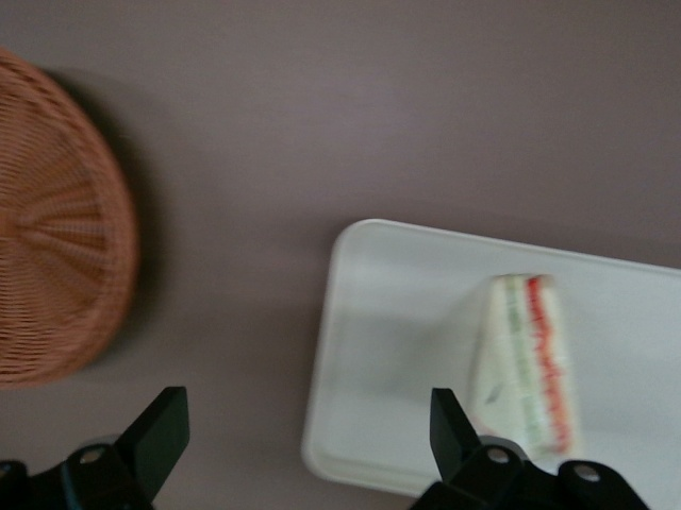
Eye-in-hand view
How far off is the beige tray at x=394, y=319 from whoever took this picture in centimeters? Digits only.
37.1
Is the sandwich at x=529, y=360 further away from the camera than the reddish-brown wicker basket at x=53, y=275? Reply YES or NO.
NO
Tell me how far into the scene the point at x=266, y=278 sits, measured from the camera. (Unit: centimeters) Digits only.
37.3
